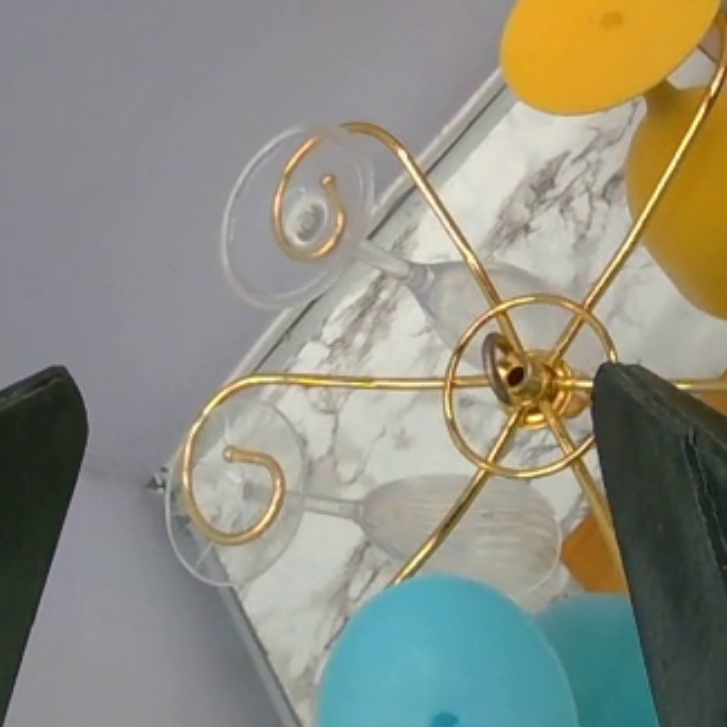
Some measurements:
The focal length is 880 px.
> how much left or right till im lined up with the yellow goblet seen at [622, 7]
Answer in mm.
It comes to 86 mm right.
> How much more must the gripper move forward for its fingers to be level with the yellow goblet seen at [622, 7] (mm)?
Roughly 161 mm.
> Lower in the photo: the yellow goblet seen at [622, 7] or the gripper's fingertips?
In the photo, the gripper's fingertips appear lower than the yellow goblet seen at [622, 7].
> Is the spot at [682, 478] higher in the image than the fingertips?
No.
